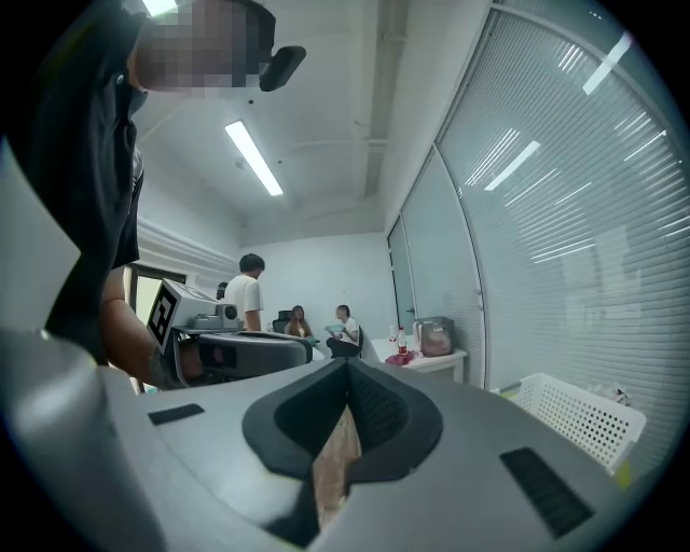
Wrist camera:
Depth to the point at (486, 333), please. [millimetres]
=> approx. 763 millimetres
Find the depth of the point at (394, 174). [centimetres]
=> approx. 205.2 centimetres
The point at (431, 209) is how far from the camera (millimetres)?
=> approx. 1314 millimetres
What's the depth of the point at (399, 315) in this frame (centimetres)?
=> approx. 259.4 centimetres
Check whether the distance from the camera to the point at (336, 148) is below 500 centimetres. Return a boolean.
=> true
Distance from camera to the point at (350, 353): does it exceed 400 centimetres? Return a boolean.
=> false
